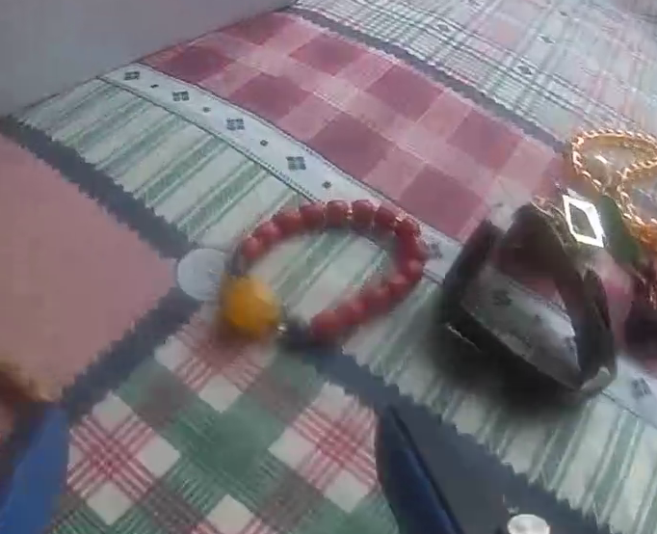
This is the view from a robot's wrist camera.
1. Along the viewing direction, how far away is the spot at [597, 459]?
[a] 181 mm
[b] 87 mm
[a]
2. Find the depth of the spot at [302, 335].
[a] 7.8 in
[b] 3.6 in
[a]
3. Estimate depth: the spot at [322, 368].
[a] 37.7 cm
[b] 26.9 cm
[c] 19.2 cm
[c]
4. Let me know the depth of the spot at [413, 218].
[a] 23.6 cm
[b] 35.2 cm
[a]
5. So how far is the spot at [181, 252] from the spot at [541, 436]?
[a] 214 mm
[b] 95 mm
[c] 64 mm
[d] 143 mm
[d]
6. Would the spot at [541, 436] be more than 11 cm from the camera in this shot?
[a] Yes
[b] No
[a]
